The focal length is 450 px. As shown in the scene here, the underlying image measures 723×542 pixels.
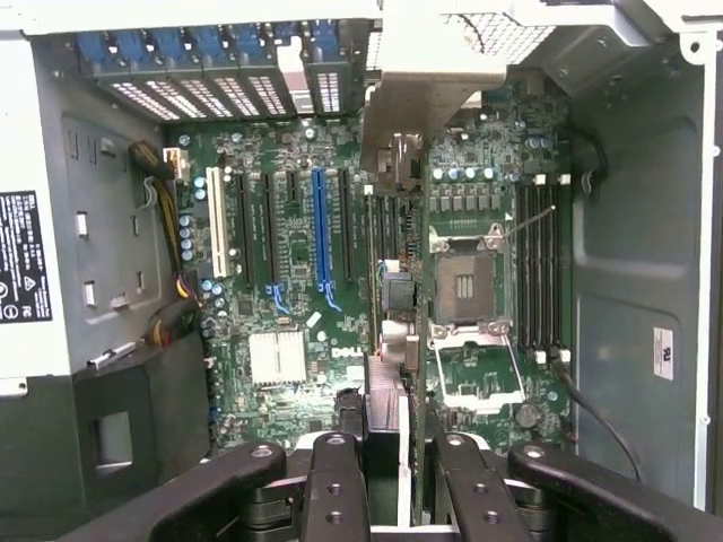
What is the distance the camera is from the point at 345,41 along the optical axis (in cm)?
24.5

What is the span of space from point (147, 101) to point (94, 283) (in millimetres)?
129

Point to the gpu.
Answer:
(392, 282)

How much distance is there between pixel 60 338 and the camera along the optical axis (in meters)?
0.222

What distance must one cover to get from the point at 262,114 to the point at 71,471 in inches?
10.40

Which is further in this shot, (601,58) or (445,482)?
(601,58)

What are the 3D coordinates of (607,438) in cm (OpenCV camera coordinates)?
(18.7, 12.3, 33.4)

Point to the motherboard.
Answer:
(282, 261)

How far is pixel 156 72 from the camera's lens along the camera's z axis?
0.248m

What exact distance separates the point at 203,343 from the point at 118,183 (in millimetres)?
147

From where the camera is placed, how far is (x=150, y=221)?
1.080 ft

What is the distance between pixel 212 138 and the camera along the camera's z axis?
0.356 metres

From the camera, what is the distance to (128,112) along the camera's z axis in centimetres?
29.9

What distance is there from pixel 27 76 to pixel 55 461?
0.631 ft

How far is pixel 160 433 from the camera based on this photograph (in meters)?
0.267

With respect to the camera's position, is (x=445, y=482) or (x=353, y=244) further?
(x=353, y=244)

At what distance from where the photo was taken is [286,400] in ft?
1.231

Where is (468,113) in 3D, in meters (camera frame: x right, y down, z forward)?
(0.085, -0.129, 0.350)

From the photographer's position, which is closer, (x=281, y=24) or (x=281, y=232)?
(x=281, y=24)
